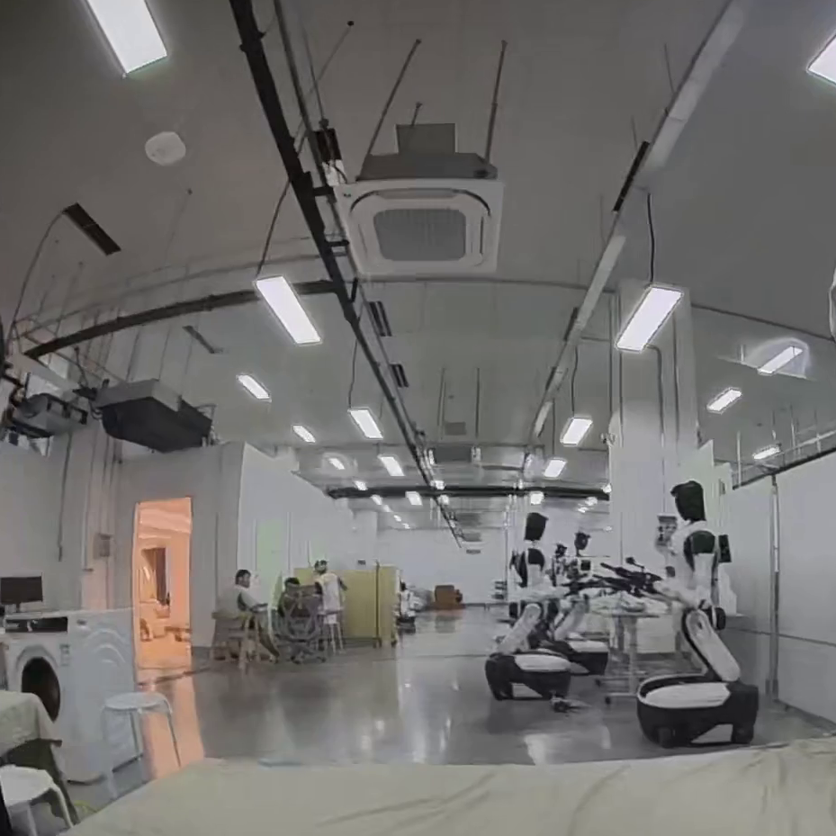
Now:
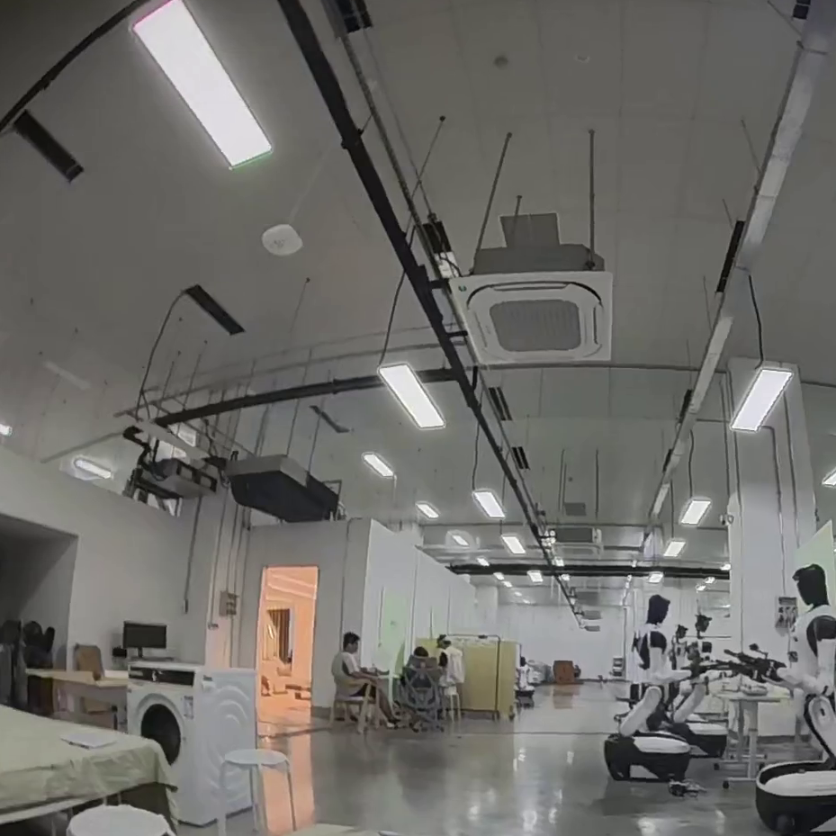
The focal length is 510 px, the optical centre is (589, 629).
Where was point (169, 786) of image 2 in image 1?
[53, 740]
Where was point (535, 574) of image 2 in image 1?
[414, 496]
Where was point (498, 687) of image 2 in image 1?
[378, 613]
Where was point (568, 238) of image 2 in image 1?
[464, 146]
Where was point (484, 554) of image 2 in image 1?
[362, 478]
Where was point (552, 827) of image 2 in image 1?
[441, 752]
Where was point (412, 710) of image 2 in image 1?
[292, 642]
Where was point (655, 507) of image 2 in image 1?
[536, 426]
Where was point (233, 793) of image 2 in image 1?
[117, 743]
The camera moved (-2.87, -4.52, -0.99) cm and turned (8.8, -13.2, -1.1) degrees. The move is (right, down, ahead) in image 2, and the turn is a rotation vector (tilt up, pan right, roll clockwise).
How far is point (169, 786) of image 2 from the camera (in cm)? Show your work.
In image 1: (53, 740)
Lens distortion: too large to triangulate
Depth by eye ≈ 149.0 cm
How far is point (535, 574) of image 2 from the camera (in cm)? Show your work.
In image 1: (414, 496)
Lens distortion: too large to triangulate
Depth by eye ≈ 864.0 cm
